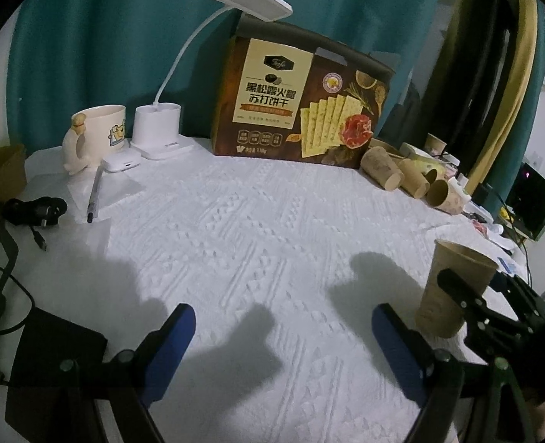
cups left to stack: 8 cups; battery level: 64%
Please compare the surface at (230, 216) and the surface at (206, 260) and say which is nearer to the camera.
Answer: the surface at (206, 260)
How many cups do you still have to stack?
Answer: 8 cups
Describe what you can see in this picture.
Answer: A black gripper is beside a tan paper cup on a white-covered table, with a mug, a white lamp, a printed cracker box and several more cups further back, and a teal curtain behind them.
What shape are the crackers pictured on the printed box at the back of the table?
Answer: Flat rectangles
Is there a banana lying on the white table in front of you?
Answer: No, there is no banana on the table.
